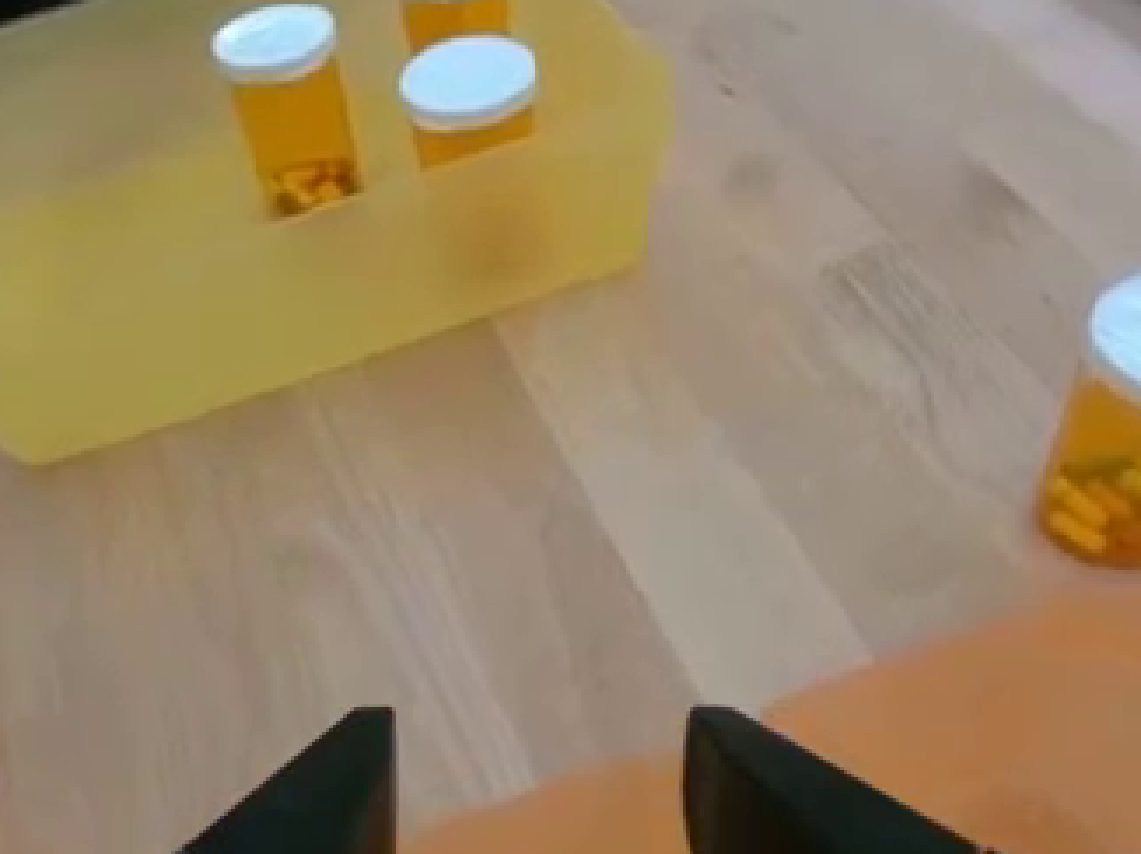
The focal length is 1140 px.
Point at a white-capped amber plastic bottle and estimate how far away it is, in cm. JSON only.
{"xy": [278, 40], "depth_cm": 39.6}
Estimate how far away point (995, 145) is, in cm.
40.7
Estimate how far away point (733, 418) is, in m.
0.347
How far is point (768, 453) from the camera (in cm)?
33.7
